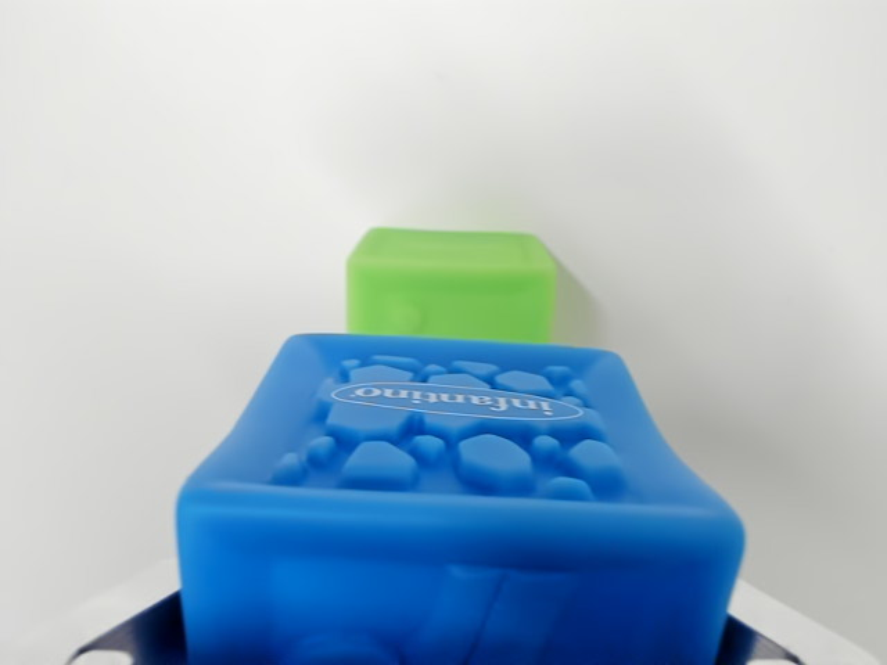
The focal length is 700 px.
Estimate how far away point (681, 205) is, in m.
0.22
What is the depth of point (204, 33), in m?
0.21
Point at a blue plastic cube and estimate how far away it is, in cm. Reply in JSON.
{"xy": [463, 547], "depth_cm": 6.9}
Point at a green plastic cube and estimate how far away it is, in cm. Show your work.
Position in the image: (469, 284)
Opposite edges: (349, 278), (555, 289)
Apparent size = √((555 − 349)² + (289 − 278)²) = 206 px
Actual size ≈ 5.2 cm
Distance from the camera = focal length × actual size / apparent size = 700 × 5.2 / 206 = 17.7 cm
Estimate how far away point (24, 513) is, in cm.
25.0
